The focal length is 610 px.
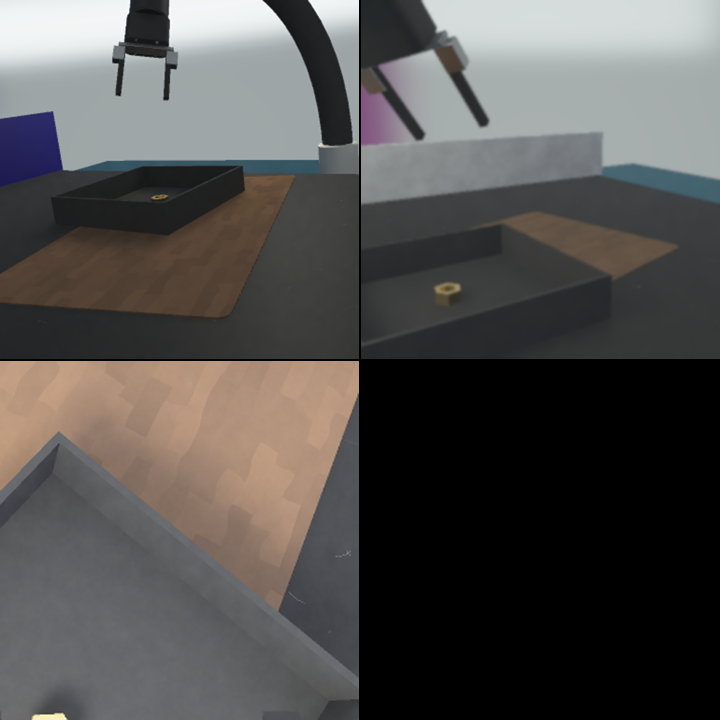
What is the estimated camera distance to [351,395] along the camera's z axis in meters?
0.445

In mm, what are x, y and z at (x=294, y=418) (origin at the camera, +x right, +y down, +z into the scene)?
(78, -84, 426)

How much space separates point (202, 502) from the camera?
0.389m

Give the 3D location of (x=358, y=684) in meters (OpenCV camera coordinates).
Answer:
(0.094, 0.077, 0.334)

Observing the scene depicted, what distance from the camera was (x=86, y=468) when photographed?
1.075 ft

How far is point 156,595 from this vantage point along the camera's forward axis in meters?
0.360

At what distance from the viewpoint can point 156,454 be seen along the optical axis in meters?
0.389

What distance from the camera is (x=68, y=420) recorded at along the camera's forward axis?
37.8cm

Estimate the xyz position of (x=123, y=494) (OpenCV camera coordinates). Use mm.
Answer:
(-30, -25, 326)

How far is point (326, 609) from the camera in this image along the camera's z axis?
395 mm

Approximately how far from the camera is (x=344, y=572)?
0.405 metres

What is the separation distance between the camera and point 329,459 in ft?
1.393
